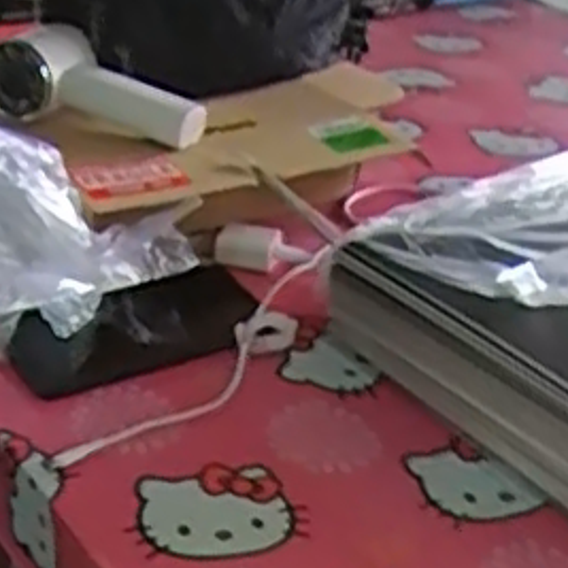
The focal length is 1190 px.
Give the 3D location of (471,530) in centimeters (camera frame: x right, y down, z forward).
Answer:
(9.8, 12.9, 61.3)

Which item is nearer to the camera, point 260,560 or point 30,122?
point 260,560

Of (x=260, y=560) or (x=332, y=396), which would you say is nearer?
(x=260, y=560)

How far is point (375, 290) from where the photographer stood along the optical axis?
0.732m

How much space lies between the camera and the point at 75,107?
88.5 cm

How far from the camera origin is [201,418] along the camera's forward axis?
693 mm

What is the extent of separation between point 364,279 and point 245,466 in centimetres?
15.0

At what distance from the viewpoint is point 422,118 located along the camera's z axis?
1159 mm

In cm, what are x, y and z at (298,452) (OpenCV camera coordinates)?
(0.9, 9.7, 67.8)

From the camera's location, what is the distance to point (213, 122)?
923mm

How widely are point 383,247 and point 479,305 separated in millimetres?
68

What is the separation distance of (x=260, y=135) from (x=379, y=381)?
11.27 inches

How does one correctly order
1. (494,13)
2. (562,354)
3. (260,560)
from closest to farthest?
(260,560) → (562,354) → (494,13)

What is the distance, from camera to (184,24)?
37.06 inches

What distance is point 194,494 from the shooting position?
628mm

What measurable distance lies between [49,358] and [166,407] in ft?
0.308

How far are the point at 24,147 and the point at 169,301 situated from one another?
0.537ft

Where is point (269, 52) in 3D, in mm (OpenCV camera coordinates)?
(-12, -189, 989)

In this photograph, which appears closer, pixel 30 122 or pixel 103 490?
pixel 103 490

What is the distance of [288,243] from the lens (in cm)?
85.1

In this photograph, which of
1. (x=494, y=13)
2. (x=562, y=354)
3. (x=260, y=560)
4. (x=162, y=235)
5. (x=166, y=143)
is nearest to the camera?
(x=260, y=560)

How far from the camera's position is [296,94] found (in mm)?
978

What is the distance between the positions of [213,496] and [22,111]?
0.359 metres
